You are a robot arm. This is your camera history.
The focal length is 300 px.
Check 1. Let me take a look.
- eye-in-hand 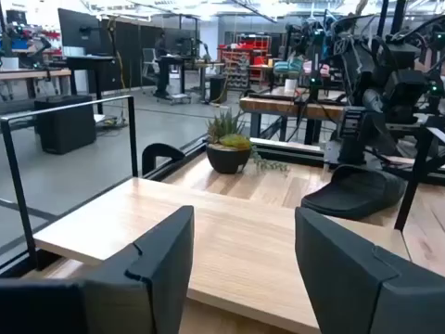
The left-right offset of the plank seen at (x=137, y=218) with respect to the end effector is 12.0 centimeters to the left.
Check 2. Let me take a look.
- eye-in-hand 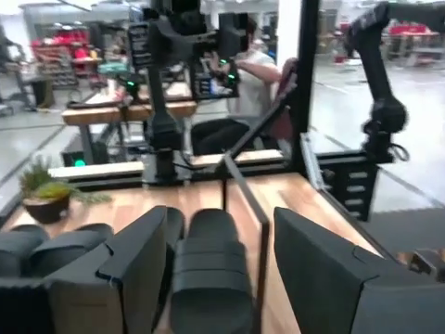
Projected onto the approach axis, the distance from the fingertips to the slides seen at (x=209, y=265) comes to 20.4 centimeters.
